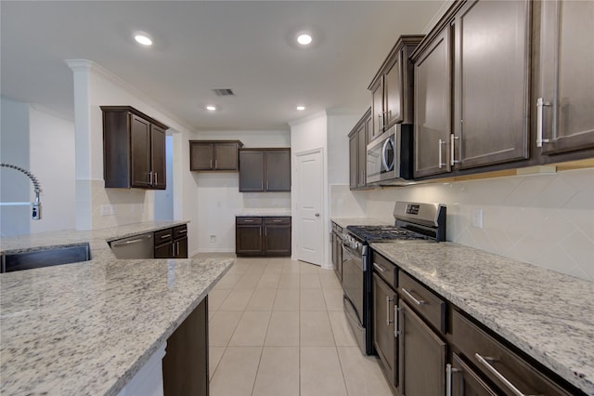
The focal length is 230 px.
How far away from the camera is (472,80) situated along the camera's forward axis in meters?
1.18

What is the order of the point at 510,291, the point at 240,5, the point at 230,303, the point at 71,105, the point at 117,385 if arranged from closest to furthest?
the point at 117,385
the point at 510,291
the point at 240,5
the point at 230,303
the point at 71,105

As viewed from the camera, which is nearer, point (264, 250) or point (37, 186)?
point (37, 186)

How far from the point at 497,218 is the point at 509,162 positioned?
21.3 inches

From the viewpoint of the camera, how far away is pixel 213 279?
1.01 m

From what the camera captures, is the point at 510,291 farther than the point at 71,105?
No

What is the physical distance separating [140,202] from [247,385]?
118 inches

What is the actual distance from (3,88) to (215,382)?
488cm

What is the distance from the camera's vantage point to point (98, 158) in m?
2.75

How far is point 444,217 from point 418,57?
1.18 m

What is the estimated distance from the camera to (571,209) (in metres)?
1.01

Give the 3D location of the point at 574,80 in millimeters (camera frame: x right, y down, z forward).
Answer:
(891, -378, 755)

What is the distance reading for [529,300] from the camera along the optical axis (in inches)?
31.2

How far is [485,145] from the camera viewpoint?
43.6 inches

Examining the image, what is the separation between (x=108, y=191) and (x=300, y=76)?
9.07 feet

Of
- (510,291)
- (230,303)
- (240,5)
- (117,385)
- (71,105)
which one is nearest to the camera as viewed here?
(117,385)

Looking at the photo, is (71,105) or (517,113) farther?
(71,105)

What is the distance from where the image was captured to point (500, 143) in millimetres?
1022

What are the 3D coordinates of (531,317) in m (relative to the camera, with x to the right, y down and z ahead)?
(0.68, 0.35, 0.69)

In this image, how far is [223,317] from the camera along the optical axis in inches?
100

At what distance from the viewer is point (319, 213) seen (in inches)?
167

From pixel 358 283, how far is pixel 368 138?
173 cm

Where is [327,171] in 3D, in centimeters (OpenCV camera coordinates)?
(53, -47, 414)
